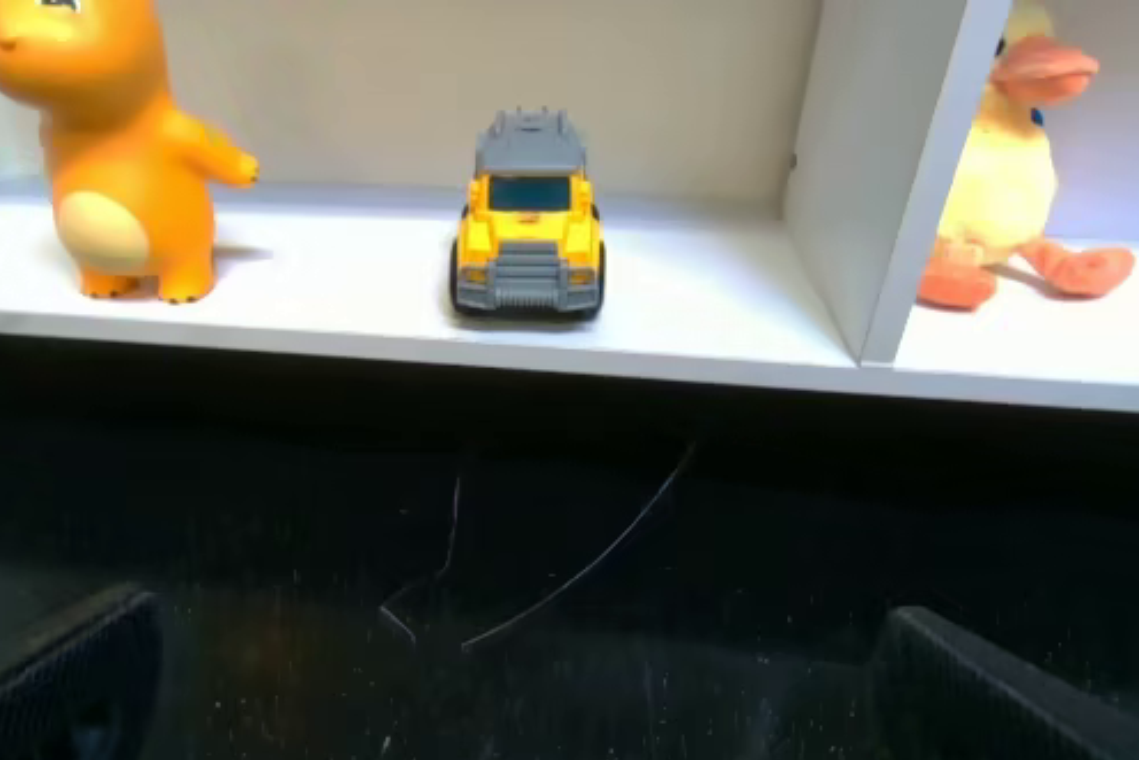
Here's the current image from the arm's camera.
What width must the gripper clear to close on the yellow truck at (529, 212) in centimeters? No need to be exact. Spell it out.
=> five centimetres
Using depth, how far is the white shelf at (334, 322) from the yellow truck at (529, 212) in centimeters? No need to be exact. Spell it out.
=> nine centimetres
